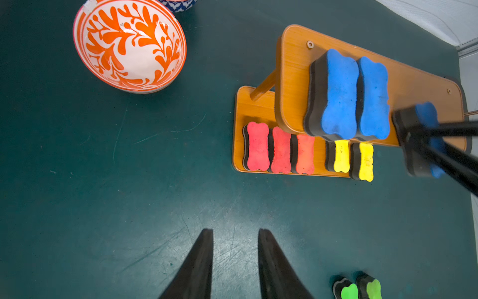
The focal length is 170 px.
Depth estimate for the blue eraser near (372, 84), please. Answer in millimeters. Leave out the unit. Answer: 152
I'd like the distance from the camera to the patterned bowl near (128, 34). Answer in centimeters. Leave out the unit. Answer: 22.1
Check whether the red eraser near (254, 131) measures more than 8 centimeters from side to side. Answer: no
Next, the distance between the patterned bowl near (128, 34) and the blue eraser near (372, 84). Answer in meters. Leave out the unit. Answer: 0.288
